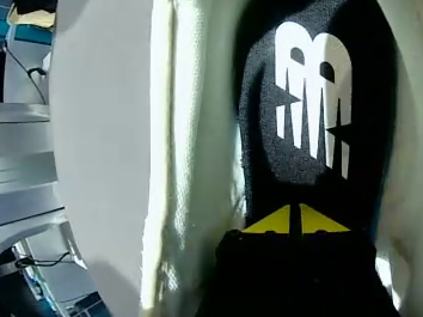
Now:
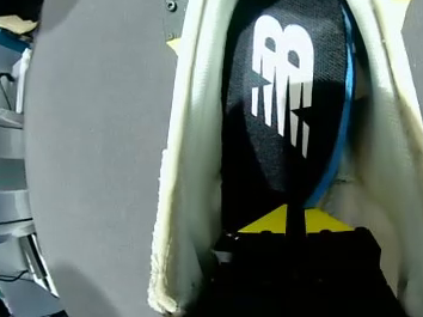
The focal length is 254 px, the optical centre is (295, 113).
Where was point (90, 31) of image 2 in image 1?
[104, 30]
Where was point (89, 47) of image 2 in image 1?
[104, 47]
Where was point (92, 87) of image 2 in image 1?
[112, 90]
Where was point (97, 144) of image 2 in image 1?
[122, 149]
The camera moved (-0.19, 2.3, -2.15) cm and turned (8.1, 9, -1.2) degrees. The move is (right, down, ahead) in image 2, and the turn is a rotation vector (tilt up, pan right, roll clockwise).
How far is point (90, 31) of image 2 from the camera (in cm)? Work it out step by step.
Same point in image 1: (104, 30)
Lens distortion: too large to triangulate
Depth by eye: about 18.2 cm
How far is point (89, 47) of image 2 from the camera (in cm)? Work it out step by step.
Same point in image 1: (104, 47)
Lens distortion: too large to triangulate
Depth by eye: about 18.0 cm
